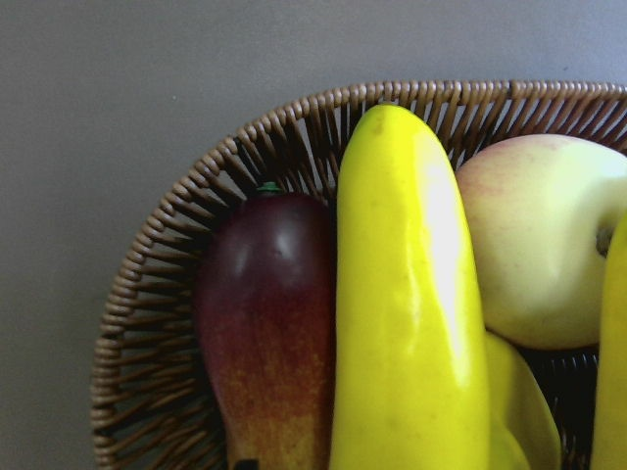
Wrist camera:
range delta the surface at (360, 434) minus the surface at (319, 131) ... -5.1 cm
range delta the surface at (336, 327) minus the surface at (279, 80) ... -6.7 cm
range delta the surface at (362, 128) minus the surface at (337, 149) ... -2.8 cm
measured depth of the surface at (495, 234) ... 15.1 cm
